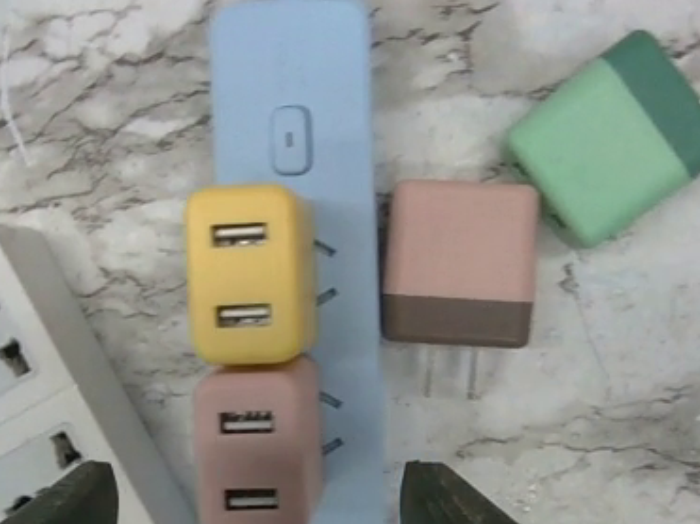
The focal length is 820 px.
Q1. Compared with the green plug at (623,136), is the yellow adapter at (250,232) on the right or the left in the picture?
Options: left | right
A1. left

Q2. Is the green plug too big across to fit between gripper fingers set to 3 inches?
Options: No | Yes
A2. No

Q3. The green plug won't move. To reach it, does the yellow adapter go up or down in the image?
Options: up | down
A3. up

